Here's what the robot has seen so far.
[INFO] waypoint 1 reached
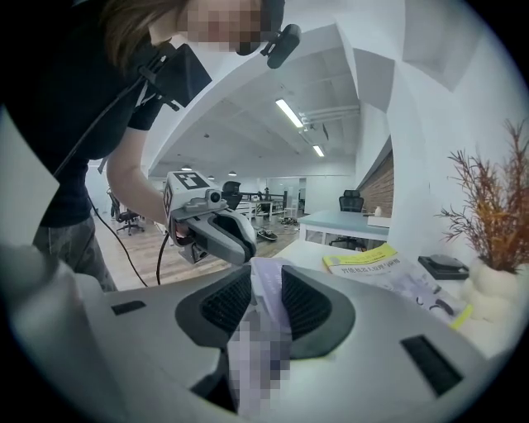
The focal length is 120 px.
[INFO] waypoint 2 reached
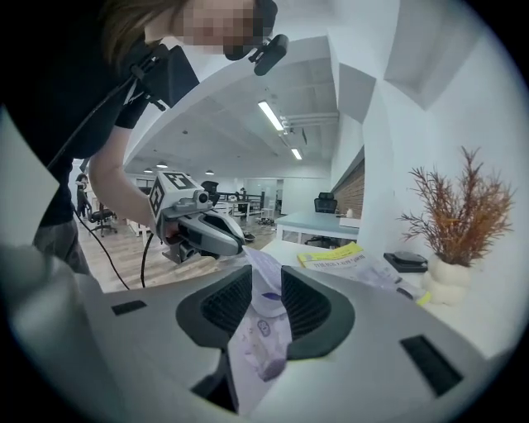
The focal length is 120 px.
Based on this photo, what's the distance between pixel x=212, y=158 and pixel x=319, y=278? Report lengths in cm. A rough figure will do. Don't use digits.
Six hundred two centimetres

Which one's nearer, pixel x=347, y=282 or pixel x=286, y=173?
Pixel x=347, y=282

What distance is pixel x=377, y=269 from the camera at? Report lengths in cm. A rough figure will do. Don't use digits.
Twenty-two centimetres

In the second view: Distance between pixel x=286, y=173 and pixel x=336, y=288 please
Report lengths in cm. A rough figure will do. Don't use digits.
Five hundred twenty-one centimetres

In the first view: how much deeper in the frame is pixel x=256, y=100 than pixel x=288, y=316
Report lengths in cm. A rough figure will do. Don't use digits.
Two hundred forty centimetres

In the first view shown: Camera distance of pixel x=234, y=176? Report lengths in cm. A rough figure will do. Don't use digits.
Five hundred thirty-six centimetres

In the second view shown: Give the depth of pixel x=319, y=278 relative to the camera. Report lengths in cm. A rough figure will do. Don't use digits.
Eight centimetres

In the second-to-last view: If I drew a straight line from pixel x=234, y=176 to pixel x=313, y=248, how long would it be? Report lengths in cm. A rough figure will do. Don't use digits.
Five hundred forty-four centimetres

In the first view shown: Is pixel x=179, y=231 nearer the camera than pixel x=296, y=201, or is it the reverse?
Pixel x=179, y=231

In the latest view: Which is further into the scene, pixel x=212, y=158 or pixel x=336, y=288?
Pixel x=212, y=158

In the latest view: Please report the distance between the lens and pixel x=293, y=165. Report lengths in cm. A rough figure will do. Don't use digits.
Five hundred centimetres

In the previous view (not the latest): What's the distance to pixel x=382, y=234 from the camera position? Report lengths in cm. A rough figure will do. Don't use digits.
Sixty-four centimetres

